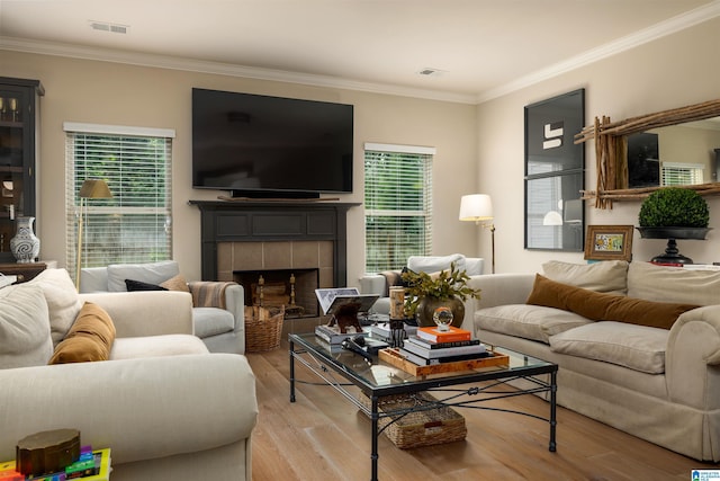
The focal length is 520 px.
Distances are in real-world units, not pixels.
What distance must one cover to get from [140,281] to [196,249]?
35.5 inches

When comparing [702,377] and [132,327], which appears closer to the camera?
[702,377]

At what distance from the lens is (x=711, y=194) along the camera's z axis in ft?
12.3

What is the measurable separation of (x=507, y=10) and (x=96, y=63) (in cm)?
349

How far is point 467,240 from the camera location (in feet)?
20.4

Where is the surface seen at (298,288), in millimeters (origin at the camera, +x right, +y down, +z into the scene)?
(-647, 510, 5516)

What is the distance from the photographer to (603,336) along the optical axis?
2766mm

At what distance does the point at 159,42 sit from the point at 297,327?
2.84m

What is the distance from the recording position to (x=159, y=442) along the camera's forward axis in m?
1.38

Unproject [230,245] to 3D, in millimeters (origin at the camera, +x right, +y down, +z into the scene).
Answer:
(-1233, 43, 4961)

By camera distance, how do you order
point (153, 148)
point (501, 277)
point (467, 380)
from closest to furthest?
point (467, 380), point (501, 277), point (153, 148)

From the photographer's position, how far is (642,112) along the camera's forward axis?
429 cm

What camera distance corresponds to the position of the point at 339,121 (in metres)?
5.41

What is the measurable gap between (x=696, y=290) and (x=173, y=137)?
4280 mm

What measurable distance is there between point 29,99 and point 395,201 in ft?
11.7

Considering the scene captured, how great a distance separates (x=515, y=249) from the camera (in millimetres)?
5645

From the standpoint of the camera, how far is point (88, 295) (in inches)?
123

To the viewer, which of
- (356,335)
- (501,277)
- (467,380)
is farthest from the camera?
(501,277)

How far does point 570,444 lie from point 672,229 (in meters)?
1.93

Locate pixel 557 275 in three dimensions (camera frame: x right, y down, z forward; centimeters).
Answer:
(144, 25, 381)

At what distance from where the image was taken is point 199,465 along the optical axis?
1.50m

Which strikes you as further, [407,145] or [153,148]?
[407,145]
